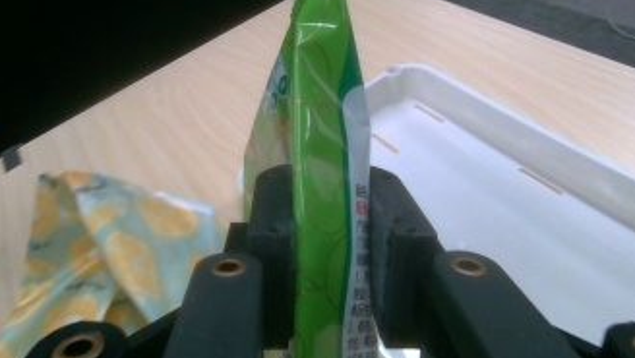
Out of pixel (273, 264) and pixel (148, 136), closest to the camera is pixel (273, 264).
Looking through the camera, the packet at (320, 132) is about 8 cm away.
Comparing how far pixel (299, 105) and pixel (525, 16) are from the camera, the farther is pixel (525, 16).
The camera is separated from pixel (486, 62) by 45 cm.
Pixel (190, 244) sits 29 cm from the camera.
